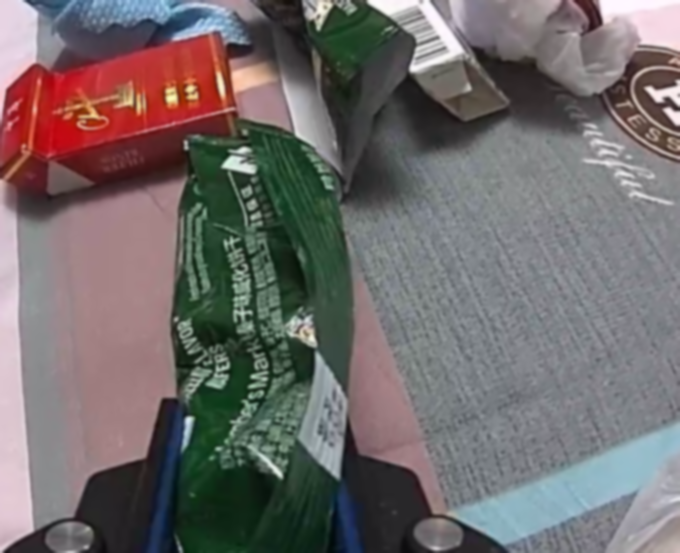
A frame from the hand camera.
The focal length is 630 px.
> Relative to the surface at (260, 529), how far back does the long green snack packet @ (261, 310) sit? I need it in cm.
Just about 3.7 centimeters.
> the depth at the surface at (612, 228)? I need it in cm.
I'd say 22.0 centimeters.
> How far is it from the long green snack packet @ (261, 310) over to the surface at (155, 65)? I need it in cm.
Around 16.9 centimeters, point to point.
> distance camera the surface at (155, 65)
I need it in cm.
25.0 centimeters.
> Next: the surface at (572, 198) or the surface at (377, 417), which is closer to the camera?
The surface at (377, 417) is closer.
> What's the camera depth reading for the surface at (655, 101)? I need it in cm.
It's 25.5 centimeters away.
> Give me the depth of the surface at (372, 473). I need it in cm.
Around 9.9 centimeters.
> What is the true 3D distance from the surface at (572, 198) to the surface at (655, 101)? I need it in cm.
Just about 8.0 centimeters.
